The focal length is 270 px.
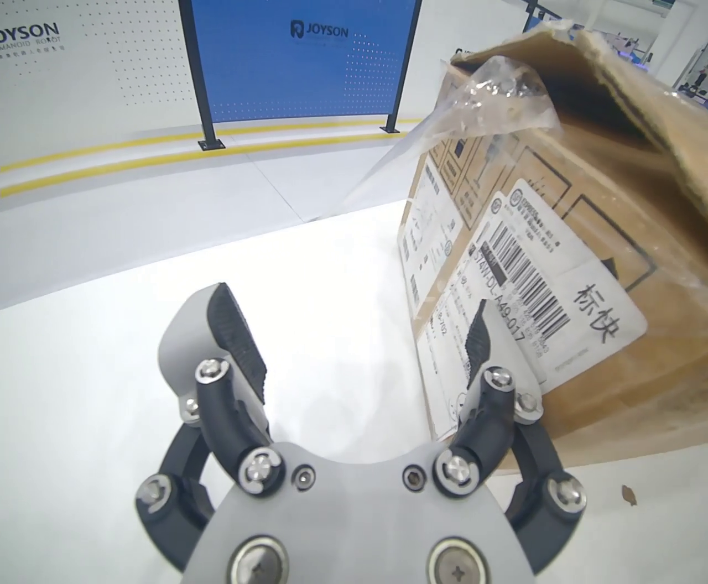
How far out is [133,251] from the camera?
1011 mm

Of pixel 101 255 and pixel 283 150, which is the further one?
pixel 283 150

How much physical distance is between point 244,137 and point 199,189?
0.666 meters

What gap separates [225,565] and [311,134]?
227.8 cm

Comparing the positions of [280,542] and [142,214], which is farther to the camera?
[142,214]

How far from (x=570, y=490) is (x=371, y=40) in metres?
2.380

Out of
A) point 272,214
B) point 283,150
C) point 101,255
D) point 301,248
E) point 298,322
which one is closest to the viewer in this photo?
point 298,322

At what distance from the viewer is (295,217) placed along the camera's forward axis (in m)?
1.307

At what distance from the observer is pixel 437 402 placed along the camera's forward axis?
0.163 meters

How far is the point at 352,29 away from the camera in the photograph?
1.583m

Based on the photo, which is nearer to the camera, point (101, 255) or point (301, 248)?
point (301, 248)

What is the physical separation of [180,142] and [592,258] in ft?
6.884

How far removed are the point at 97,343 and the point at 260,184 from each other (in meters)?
1.488

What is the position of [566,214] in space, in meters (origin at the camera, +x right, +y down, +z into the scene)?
(0.068, -0.026, 0.084)

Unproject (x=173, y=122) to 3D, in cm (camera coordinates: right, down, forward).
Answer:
(-108.3, -99.0, 146.8)

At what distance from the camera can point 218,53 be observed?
1350 mm

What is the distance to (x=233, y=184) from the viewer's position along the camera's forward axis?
1420mm

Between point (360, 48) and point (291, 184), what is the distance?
109.7 cm

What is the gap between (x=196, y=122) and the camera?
5.015 feet

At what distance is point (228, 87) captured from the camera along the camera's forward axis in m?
1.494

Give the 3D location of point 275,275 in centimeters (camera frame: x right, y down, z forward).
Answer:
(-7.4, -1.5, 23.5)

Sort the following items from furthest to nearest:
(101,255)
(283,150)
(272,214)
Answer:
(283,150) → (272,214) → (101,255)

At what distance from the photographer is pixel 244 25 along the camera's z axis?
1314mm
